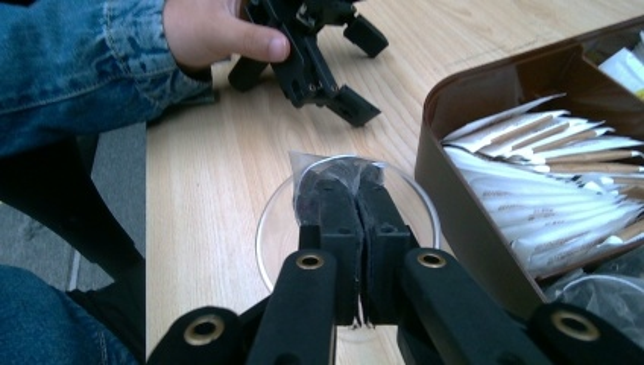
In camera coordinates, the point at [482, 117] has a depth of 22.4 centimeters.
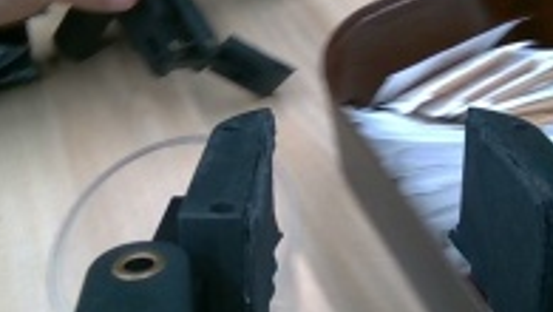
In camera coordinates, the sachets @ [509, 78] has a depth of 26.2 centimeters.
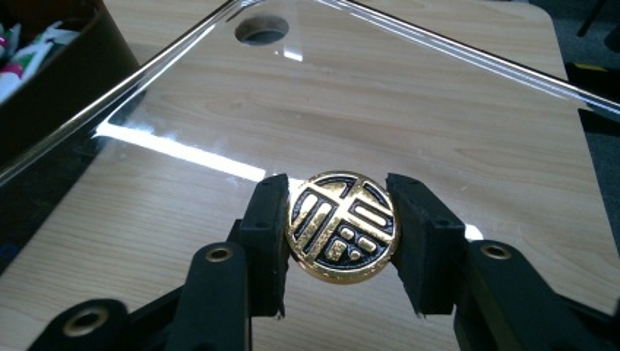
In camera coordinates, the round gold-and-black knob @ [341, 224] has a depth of 8.8 centimeters.
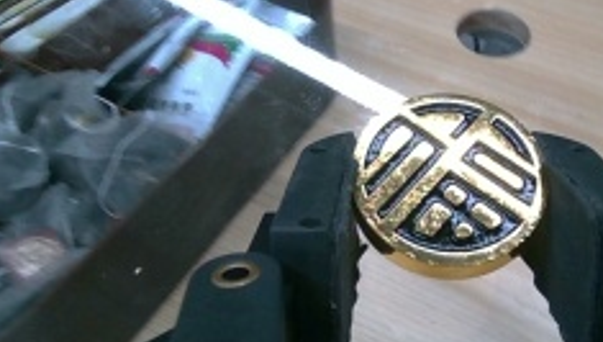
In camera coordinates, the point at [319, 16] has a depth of 29.7 centimeters.
